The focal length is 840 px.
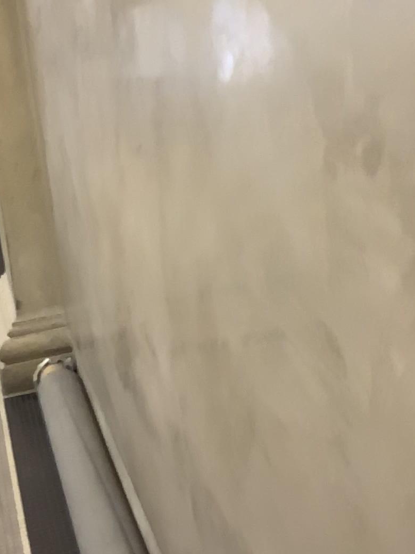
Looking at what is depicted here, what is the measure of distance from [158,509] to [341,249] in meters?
1.31

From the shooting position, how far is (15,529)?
8.07 feet

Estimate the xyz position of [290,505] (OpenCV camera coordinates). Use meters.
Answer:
(0.10, 0.27, 1.01)

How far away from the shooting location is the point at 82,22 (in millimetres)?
1770

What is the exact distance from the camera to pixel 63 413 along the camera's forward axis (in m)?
2.77

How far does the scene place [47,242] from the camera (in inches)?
121

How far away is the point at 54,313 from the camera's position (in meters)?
3.20

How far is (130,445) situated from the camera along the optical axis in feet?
6.84

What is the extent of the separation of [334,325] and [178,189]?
0.53 m

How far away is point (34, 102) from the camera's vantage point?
2.75 meters

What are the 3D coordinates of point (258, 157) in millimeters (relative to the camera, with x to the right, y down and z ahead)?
(55, -130, 905)

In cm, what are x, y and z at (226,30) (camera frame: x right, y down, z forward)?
(2, -28, 93)

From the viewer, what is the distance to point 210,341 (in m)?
1.23

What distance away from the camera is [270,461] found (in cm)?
105
